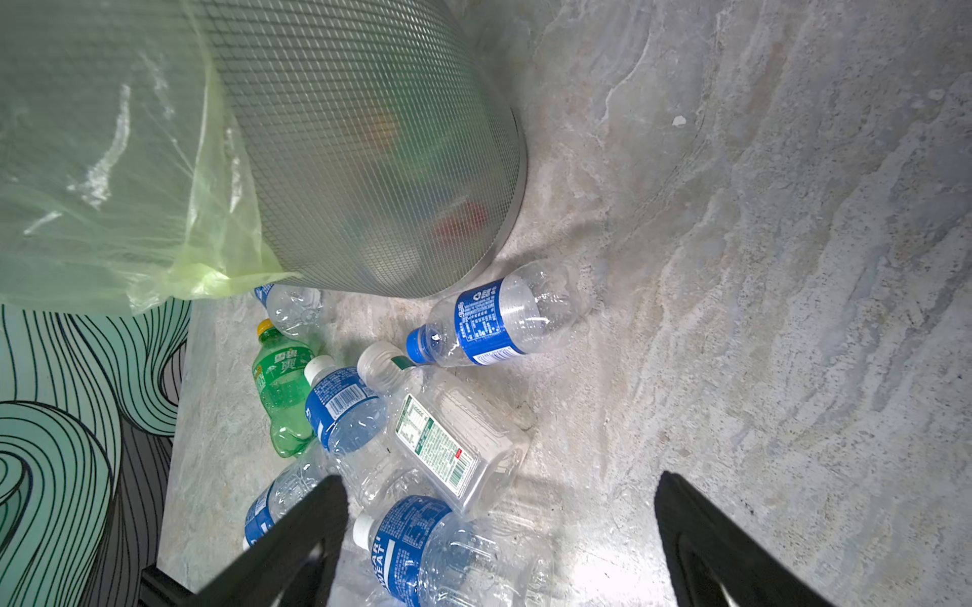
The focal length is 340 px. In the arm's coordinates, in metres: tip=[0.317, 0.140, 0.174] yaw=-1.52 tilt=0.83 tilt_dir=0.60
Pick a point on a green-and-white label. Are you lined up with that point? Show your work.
Green-and-white label: at (423, 435)
Where the gripper would land if it went straight down: (616, 422)
Offset right in the picture ~ -0.124 m
Offset up in the picture ~ -0.009 m
Picture right, in the arm's axes = (cos(yaw), sin(yaw)) = (cos(-1.52), sin(-1.52)) = (0.051, -0.999)
Picture up, in the arm's axes = (-sin(yaw), cos(yaw)) = (0.999, 0.051)
Move = offset right * picture right + offset up * picture up = -0.124 * (0.051, -0.999) + (-0.009) * (0.999, 0.051) = (-0.015, 0.123) m
Target = tip + move = (0.317, 0.140) + (-0.015, 0.123) = (0.302, 0.263) m
Distance to move = sqrt((-0.015)**2 + 0.123**2) = 0.124 m
Lined up (within 0.02 m)? 0.124 >= 0.02, so no
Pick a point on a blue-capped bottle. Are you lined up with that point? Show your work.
Blue-capped bottle: at (514, 317)
Where the gripper would land if it went straight down: (616, 422)
Offset right in the picture ~ -0.048 m
Offset up in the picture ~ 0.066 m
Picture right, in the arm's axes = (cos(yaw), sin(yaw)) = (cos(-1.52), sin(-1.52)) = (0.051, -0.999)
Picture up, in the arm's axes = (-sin(yaw), cos(yaw)) = (0.999, 0.051)
Move = offset right * picture right + offset up * picture up = -0.048 * (0.051, -0.999) + 0.066 * (0.999, 0.051) = (0.063, 0.051) m
Target = tip + move = (0.317, 0.140) + (0.063, 0.051) = (0.380, 0.191) m
Distance to move = sqrt(0.063**2 + 0.051**2) = 0.081 m
Lined up (within 0.02 m)? 0.081 >= 0.02, so no
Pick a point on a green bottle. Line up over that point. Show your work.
Green bottle: at (285, 355)
Where the gripper would land if it went straight down: (616, 422)
Offset right in the picture ~ -0.336 m
Offset up in the picture ~ 0.053 m
Picture right, in the arm's axes = (cos(yaw), sin(yaw)) = (cos(-1.52), sin(-1.52)) = (0.051, -0.999)
Picture up, in the arm's axes = (-sin(yaw), cos(yaw)) = (0.999, 0.051)
Move = offset right * picture right + offset up * picture up = -0.336 * (0.051, -0.999) + 0.053 * (0.999, 0.051) = (0.036, 0.338) m
Target = tip + move = (0.317, 0.140) + (0.036, 0.338) = (0.353, 0.478) m
Distance to move = sqrt(0.036**2 + 0.338**2) = 0.340 m
Lined up to begin with (within 0.02 m)? 0.340 >= 0.02, so no
